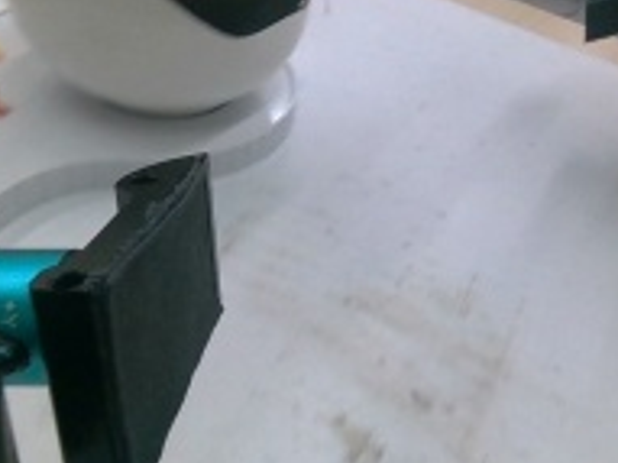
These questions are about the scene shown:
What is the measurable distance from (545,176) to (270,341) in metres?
0.202

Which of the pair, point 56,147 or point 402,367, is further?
point 56,147

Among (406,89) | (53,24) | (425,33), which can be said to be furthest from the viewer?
(425,33)

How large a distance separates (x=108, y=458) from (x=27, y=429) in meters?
0.165

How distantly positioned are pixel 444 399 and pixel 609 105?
0.307 metres

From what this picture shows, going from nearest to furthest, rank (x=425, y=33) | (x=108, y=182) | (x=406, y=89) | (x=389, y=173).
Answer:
(x=108, y=182) < (x=389, y=173) < (x=406, y=89) < (x=425, y=33)

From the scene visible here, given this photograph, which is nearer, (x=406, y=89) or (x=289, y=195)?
(x=289, y=195)

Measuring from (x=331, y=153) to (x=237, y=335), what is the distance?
134 mm

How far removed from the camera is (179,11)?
275mm

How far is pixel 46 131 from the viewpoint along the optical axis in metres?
0.316

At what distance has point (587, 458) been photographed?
0.244 metres

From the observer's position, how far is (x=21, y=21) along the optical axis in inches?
11.96

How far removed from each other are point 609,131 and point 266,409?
0.313 metres

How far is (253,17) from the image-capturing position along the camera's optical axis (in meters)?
0.287

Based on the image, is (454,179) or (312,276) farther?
(454,179)

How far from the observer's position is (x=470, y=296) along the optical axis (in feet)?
0.979

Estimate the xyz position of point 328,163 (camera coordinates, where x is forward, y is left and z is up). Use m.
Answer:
(0.359, -0.011, 0.035)

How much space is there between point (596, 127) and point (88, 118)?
309 mm

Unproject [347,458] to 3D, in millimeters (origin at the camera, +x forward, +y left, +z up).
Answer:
(231, -13, -73)

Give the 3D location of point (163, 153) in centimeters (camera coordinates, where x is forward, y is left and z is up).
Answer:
(31.8, 6.4, 3.5)

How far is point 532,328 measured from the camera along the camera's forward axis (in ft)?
0.948

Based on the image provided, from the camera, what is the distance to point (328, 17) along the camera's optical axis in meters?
0.500

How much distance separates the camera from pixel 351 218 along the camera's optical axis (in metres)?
0.328
